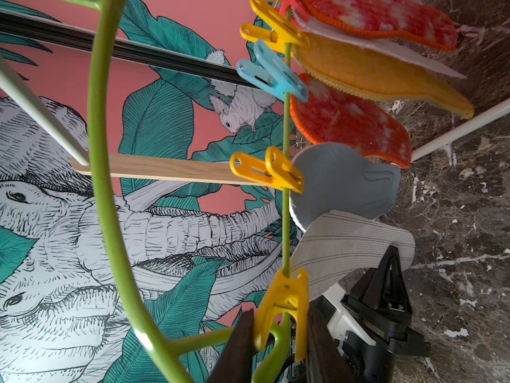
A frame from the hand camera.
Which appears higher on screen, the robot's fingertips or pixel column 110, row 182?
In the photo, pixel column 110, row 182 appears higher than the robot's fingertips.

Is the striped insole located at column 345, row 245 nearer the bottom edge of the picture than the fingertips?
No.

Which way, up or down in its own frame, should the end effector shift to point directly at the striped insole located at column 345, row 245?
Go down.

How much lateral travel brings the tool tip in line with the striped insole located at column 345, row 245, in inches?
Estimate: 2.6 inches right.

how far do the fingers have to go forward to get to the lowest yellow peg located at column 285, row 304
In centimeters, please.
Approx. 1.1 centimeters.

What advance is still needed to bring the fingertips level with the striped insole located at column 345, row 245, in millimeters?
106 millimeters forward.

